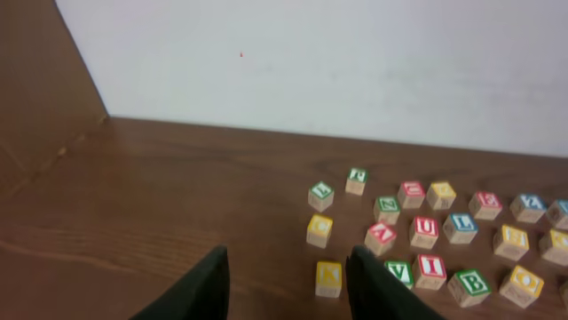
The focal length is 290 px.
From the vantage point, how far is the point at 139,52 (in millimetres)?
573

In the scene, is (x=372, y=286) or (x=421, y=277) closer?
(x=372, y=286)

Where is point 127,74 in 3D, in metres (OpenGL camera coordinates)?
(-0.339, 0.185, -0.612)

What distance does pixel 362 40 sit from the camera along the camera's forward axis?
0.486m

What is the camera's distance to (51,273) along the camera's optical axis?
38.8 centimetres

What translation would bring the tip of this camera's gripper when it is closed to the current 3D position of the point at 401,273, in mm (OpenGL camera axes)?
(143, -105, -258)

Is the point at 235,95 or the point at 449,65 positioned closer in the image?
the point at 449,65

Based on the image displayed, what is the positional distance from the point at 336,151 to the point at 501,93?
306 mm

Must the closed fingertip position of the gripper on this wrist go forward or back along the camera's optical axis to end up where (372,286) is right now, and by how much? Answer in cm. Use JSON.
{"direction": "back", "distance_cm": 2.6}

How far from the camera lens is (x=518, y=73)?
0.478 meters

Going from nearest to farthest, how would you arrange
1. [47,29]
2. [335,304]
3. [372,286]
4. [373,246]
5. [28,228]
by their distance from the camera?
[372,286] < [335,304] < [373,246] < [28,228] < [47,29]

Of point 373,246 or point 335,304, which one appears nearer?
point 335,304

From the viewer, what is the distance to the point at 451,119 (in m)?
0.551

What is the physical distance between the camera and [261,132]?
62.9 cm

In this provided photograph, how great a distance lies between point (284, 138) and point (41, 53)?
478 millimetres

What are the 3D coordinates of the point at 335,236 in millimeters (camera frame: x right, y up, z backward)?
(74, -113, -430)

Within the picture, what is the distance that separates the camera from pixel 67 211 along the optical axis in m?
0.470

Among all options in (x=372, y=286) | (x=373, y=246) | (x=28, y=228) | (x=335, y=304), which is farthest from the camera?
(x=28, y=228)

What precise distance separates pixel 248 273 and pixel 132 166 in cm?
32.7

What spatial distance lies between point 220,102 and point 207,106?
0.035 metres

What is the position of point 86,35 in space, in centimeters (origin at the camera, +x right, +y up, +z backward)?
(-39.8, 25.0, -56.9)

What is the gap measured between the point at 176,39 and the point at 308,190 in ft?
1.234

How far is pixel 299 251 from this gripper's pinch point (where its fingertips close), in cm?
33.1

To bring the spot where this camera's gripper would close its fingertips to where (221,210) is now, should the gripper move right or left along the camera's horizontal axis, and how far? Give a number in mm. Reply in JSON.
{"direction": "left", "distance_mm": 104}

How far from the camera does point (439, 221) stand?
0.447 m

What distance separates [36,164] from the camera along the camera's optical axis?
1.753ft

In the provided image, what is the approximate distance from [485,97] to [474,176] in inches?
5.64
